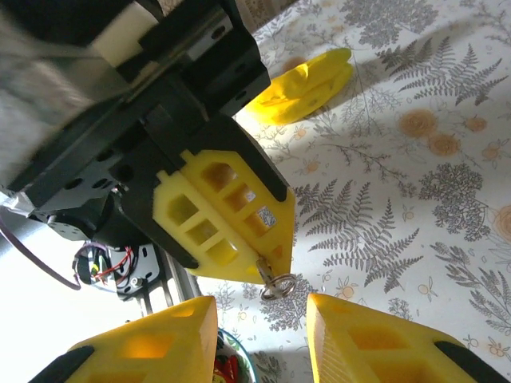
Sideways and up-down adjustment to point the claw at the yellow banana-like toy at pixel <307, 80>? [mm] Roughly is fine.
right 64, up 33

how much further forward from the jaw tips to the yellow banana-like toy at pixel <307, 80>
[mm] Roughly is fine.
342

